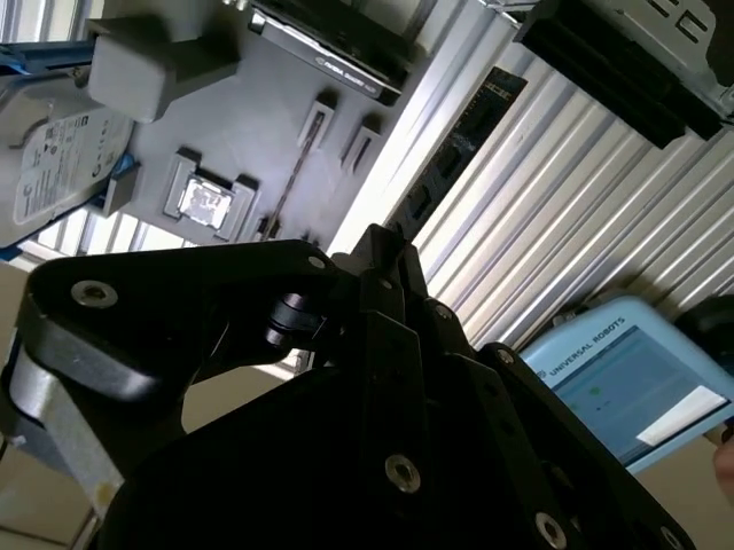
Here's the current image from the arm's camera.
The scene depth at pixel [536, 227] is 37.7 cm.
Measured from the camera, the closer of pixel [563, 250] and pixel [349, 128] is pixel [349, 128].
Between pixel [643, 453] and pixel [62, 211], the one that lies farther from the camera is pixel [643, 453].
